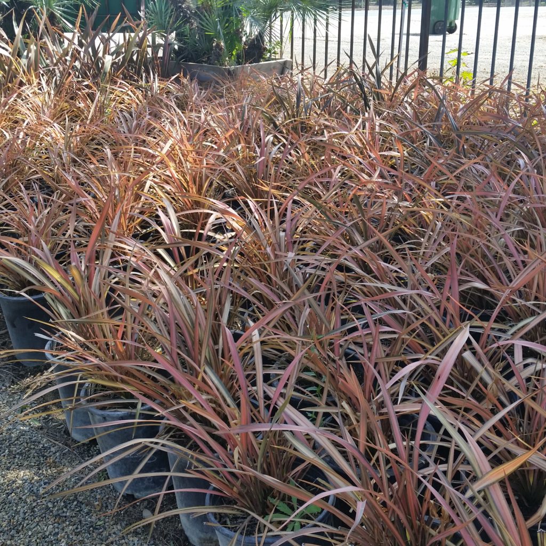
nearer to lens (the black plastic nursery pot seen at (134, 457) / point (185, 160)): the black plastic nursery pot seen at (134, 457)
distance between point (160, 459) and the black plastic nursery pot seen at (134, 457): 0.06 m
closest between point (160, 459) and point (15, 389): point (160, 459)
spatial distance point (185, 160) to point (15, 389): 0.85 m
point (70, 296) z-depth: 2.27 m
